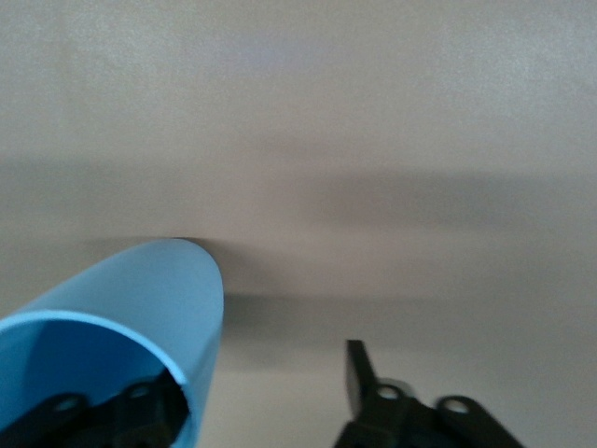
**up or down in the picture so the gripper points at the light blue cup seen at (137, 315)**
up

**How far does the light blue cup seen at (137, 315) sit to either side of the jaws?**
0.041 m to the left

